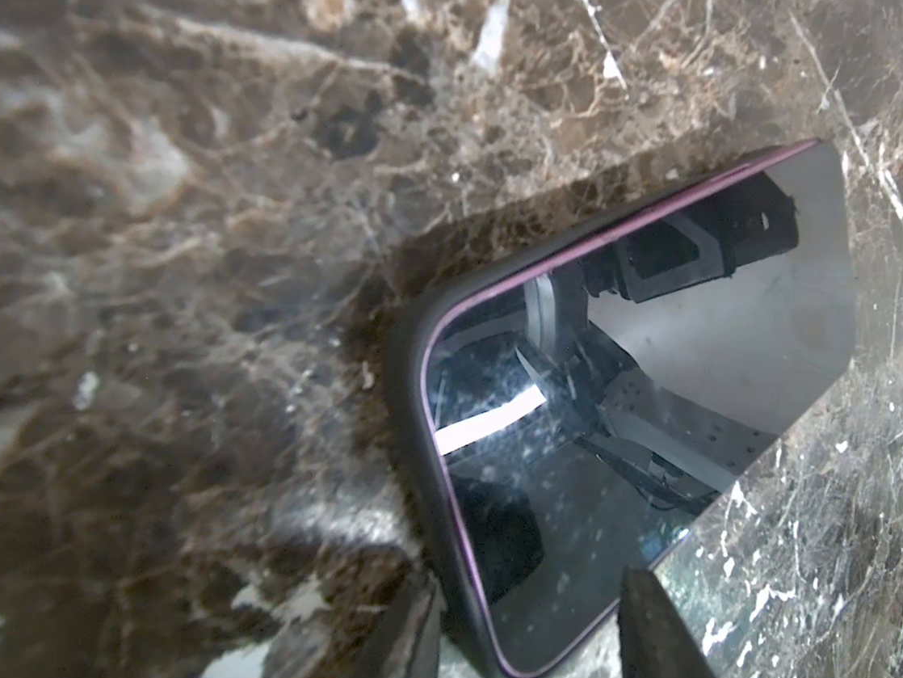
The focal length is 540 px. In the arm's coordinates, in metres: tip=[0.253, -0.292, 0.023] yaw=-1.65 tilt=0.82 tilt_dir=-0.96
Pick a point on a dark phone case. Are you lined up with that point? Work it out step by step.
Dark phone case: pixel (413, 416)
Going straight down, the gripper lands at: (515, 604)
Gap right in the image ≈ -0.020 m
Gap up in the image ≈ 0.034 m
Image right, in the arm's axes = (cos(yaw), sin(yaw)) = (cos(-1.65), sin(-1.65)) = (-0.079, -0.997)
Image up, in the arm's axes = (-sin(yaw), cos(yaw)) = (0.997, -0.079)
Move = gap right × image right + gap up × image up = -0.020 × (-0.079, -0.997) + 0.034 × (0.997, -0.079) = (0.035, 0.017) m
Target = tip + move = (0.253, -0.292) + (0.035, 0.017) = (0.288, -0.275) m
Distance to move = √(0.035² + 0.017²) = 0.039 m
Lined up (within 0.02 m)? 0.039 ≥ 0.02, so no
